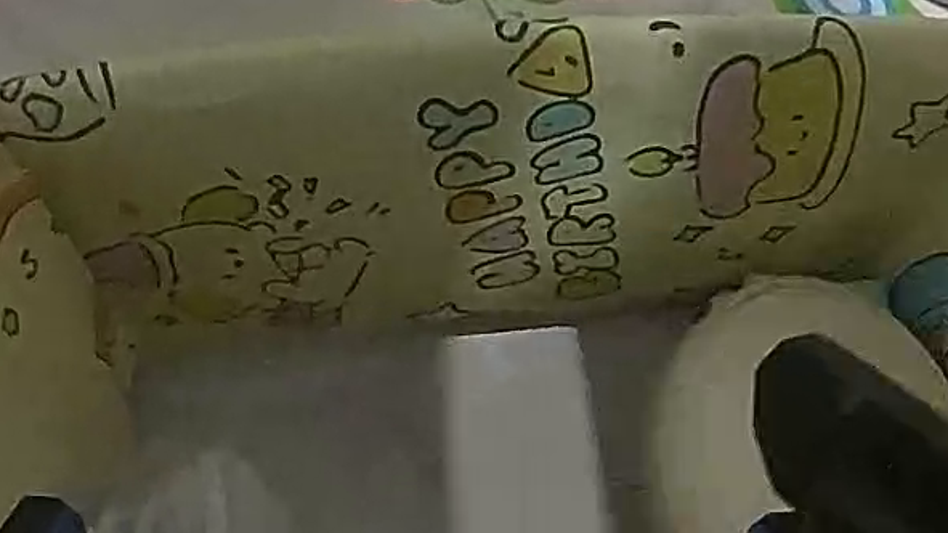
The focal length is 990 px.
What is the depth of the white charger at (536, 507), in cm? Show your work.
Physical span: about 2.9 cm
Endpoints: (446, 514), (610, 502)
Span in pixels = sqrt((610 - 446)^2 + (514 - 502)^2) = 164 px
Depth = focal length * physical span / span in pixels = 990 * 2.9 / 164 = 17.5 cm
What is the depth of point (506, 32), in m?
0.134
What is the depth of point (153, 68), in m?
0.128
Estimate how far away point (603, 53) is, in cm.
13.6
